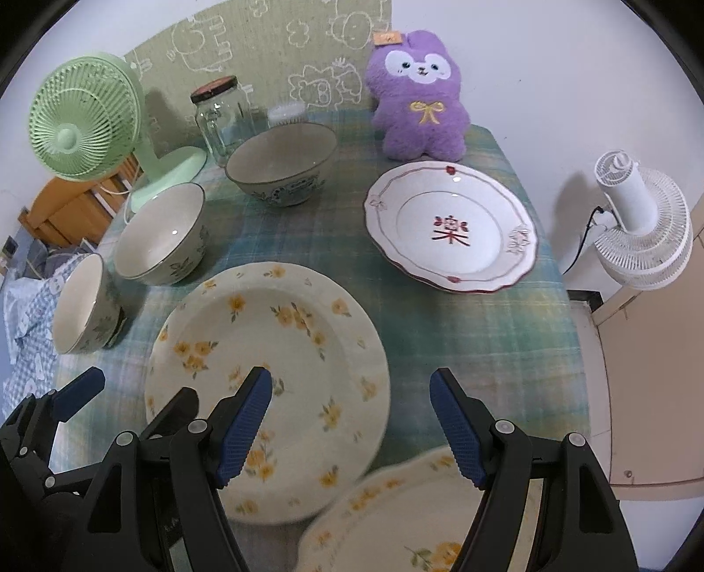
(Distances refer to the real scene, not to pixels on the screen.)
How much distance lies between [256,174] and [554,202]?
67.9 cm

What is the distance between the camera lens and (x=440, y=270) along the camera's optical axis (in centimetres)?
23.2

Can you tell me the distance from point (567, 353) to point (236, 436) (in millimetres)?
270

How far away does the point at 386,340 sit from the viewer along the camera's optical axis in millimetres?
218

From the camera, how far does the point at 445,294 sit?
23.3 centimetres

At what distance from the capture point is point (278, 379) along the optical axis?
20.4cm

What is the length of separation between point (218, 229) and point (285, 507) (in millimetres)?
299

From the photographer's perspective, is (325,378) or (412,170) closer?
(325,378)

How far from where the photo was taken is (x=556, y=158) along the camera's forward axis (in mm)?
401

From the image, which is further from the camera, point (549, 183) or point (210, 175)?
point (549, 183)

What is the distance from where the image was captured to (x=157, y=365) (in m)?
0.188

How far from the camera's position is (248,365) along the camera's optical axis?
21.0 cm

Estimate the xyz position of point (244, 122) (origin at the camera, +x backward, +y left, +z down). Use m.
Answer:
(-0.309, 0.153, -0.259)

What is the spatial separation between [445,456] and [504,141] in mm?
549

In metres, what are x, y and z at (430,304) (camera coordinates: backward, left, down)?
(-0.229, -0.070, 0.003)

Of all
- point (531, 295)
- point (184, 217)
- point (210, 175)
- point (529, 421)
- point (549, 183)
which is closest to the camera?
point (529, 421)

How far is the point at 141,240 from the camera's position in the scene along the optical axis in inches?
9.46

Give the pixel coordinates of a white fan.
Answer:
[637, 219]
